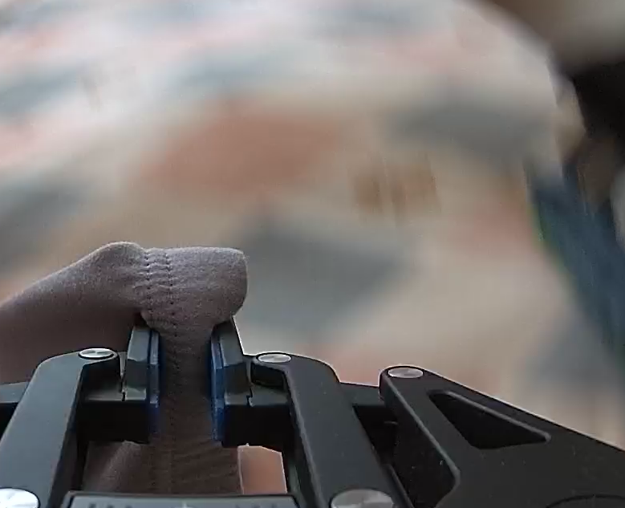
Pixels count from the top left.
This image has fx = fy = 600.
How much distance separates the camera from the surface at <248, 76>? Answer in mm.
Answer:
about 624 mm
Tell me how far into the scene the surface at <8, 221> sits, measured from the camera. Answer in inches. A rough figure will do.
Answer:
about 20 in
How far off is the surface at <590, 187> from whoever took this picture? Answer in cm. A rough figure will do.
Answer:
about 43 cm
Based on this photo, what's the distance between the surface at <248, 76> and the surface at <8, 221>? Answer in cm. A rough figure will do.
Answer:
about 30 cm
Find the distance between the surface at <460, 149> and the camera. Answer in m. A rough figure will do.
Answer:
about 0.58 m
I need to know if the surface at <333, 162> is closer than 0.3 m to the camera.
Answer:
no
